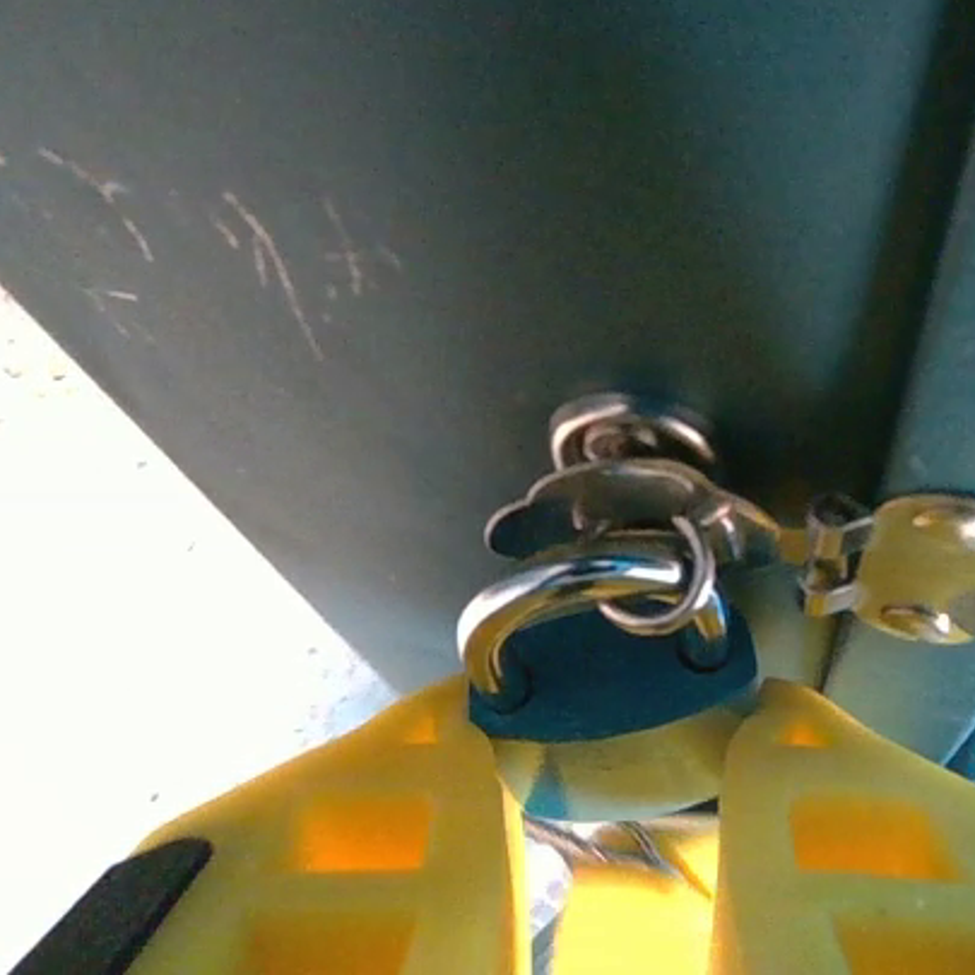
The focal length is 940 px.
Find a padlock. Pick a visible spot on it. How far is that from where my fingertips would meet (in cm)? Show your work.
Where the fingertips would meet: at (614, 740), depth ≈ 9.3 cm
Padlock: at (610, 711), depth ≈ 7.7 cm
Forward = object depth − fingertip depth = 7.7 − 9.3 = -1.6 cm
Right of the fingertips ≈ -0.1 cm
Down from the fingertips ≈ -0.8 cm
Total distance = √(forward² + right² + down²) = √((-1.6)² + (-0.1)² + (-0.8)²) = 1.8 cm
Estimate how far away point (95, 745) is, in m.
0.142
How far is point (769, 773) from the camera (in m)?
0.072
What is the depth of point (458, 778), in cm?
7.1
